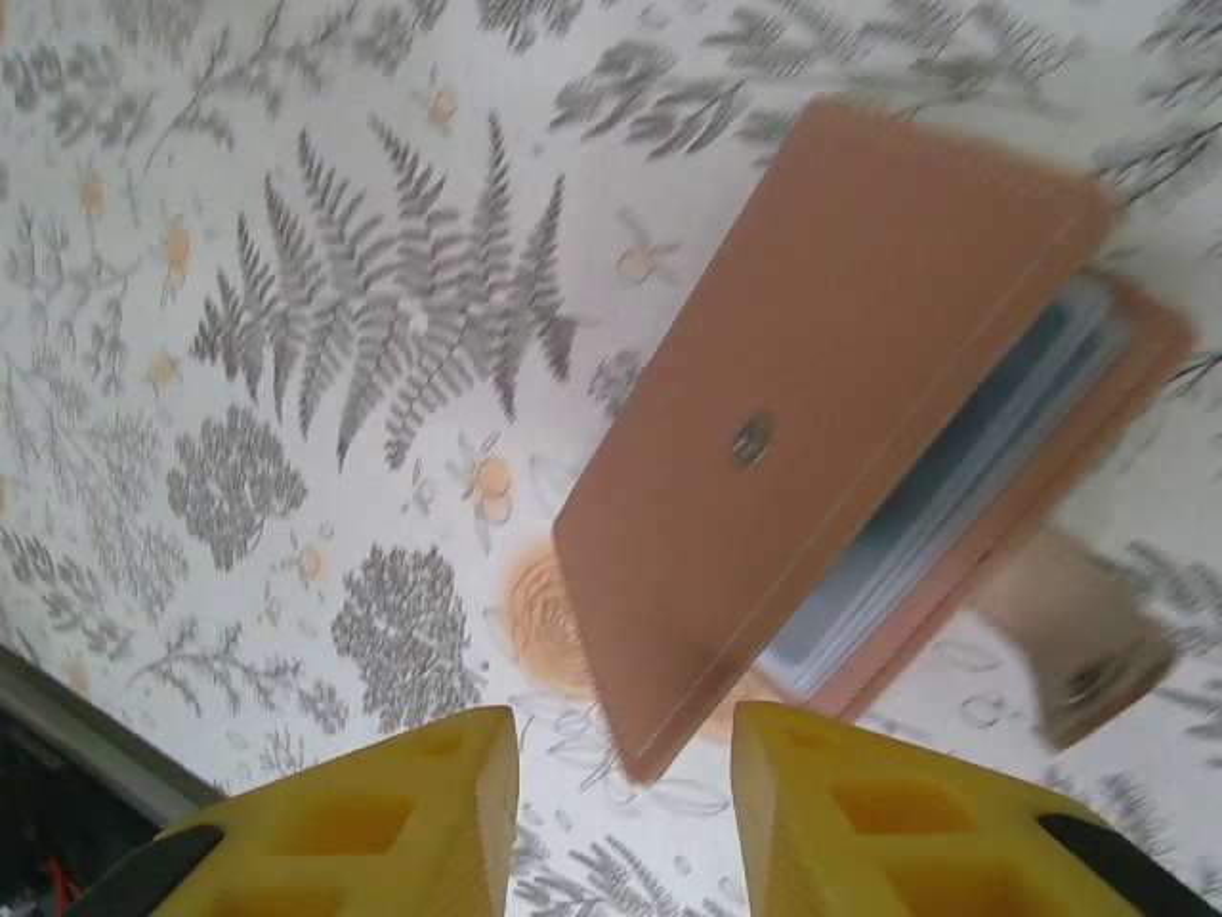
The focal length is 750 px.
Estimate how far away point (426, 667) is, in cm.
21.7
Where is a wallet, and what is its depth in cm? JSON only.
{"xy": [898, 348], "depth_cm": 10.2}
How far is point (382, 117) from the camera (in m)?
0.207
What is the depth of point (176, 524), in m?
0.273
